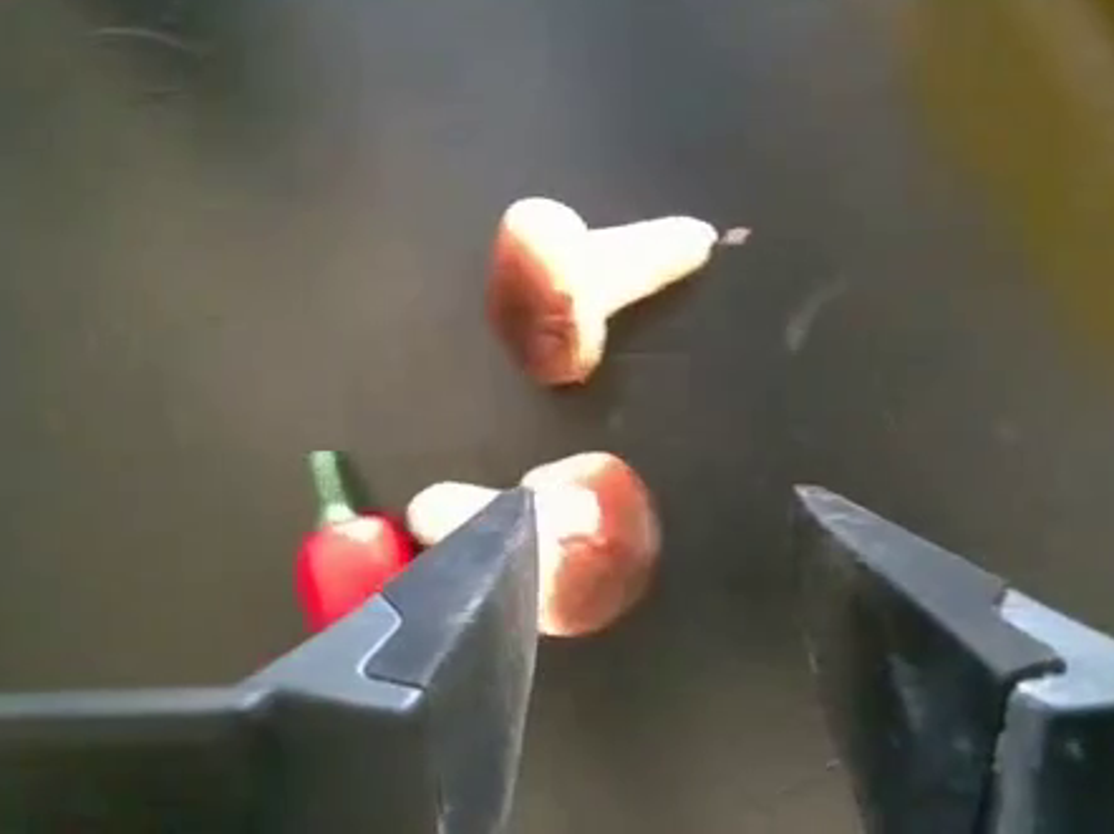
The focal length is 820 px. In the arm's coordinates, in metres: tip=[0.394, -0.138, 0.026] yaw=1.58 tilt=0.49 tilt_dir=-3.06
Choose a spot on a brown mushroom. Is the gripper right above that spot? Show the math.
Brown mushroom: at (573, 540)
Where the gripper would land: (674, 516)
Offset right in the image ≈ -0.017 m
Offset up in the image ≈ -0.004 m
Image right, in the arm's axes = (cos(yaw), sin(yaw)) = (cos(1.58), sin(1.58)) = (-0.009, 1.000)
Image up, in the arm's axes = (-sin(yaw), cos(yaw)) = (-1.000, -0.009)
Move = offset right × image right + offset up × image up = -0.017 × (-0.009, 1.000) + (-0.004) × (-1.000, -0.009) = (0.004, -0.017) m
Goal = tip + move = (0.394, -0.138) + (0.004, -0.017) = (0.398, -0.155) m
Distance to move = √(0.004² + (-0.017)²) = 0.017 m
Lined up (within 0.02 m)? 0.017 < 0.02, so yes
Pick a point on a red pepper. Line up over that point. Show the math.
Red pepper: at (346, 555)
Where the gripper would land: (674, 516)
Offset right in the image ≈ -0.053 m
Offset up in the image ≈ -0.007 m
Image right, in the arm's axes = (cos(yaw), sin(yaw)) = (cos(1.58), sin(1.58)) = (-0.009, 1.000)
Image up, in the arm's axes = (-sin(yaw), cos(yaw)) = (-1.000, -0.009)
Move = offset right × image right + offset up × image up = -0.053 × (-0.009, 1.000) + (-0.007) × (-1.000, -0.009) = (0.007, -0.053) m
Goal = tip + move = (0.394, -0.138) + (0.007, -0.053) = (0.401, -0.191) m
Distance to move = √(0.007² + (-0.053)²) = 0.053 m
Lined up to begin with (within 0.02 m)? 0.053 ≥ 0.02, so no
